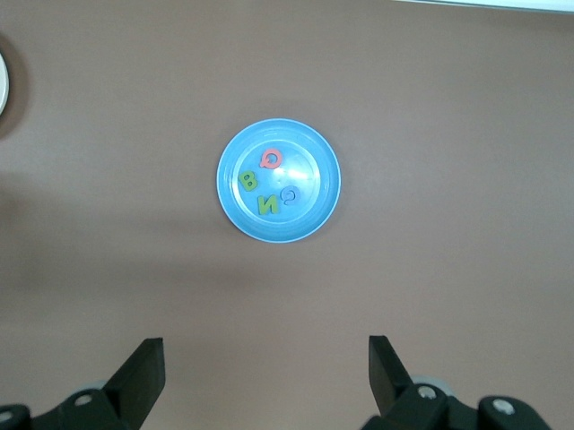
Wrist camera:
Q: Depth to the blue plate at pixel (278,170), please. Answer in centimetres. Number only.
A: 57.0
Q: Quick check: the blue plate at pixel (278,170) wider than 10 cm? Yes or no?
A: Yes
